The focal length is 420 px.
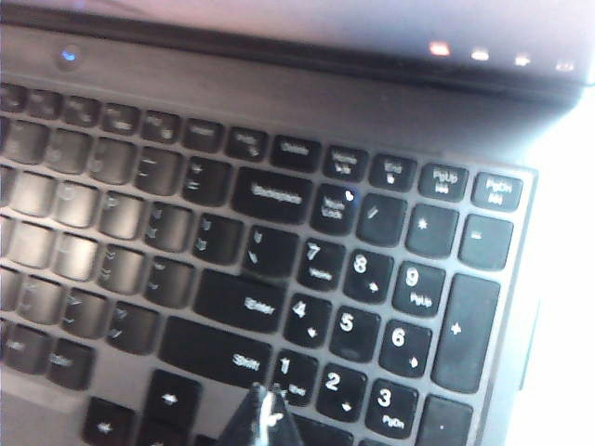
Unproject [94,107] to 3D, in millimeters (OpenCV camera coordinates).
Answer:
(-78, -43, 159)

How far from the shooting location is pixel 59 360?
0.154m

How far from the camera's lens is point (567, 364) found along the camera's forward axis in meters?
0.128

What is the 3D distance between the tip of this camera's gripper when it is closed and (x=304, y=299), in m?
0.045

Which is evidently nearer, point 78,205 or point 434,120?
point 434,120

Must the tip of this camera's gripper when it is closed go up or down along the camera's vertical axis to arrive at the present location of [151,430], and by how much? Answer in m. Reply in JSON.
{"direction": "down", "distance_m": 0.034}

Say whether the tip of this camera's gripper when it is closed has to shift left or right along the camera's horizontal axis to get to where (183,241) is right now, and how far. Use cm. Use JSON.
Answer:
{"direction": "left", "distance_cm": 3.3}

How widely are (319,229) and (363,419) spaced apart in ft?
0.200

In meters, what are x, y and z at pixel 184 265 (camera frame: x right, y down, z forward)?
(-0.041, 0.015, 0.147)

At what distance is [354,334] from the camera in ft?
0.439

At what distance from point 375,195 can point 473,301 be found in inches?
1.72

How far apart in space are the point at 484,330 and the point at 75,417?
5.59 inches

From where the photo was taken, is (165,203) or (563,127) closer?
(563,127)

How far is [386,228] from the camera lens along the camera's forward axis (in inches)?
5.29

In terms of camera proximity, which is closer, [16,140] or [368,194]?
[368,194]

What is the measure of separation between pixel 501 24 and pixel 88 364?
163mm

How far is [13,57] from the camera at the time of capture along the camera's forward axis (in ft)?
0.550

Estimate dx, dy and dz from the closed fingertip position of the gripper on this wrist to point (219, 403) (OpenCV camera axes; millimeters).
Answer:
(-19, 23, 45)

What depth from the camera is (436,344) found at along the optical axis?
0.129m

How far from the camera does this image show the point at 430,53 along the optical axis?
112 mm

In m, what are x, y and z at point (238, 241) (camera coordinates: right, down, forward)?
(-0.022, 0.007, 0.144)

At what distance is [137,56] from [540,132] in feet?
0.459

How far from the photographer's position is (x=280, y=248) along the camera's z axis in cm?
14.1

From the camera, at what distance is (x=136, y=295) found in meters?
0.151

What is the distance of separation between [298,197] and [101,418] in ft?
0.341
